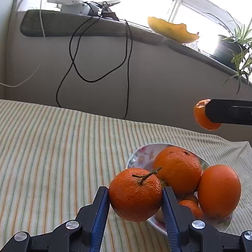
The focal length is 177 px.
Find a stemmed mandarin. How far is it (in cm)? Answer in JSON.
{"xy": [135, 195], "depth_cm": 10.4}
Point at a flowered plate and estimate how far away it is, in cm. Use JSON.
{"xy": [139, 153], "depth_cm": 26.5}
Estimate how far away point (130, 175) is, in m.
0.113
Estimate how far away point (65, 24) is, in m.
0.370
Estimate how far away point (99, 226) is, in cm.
8.6
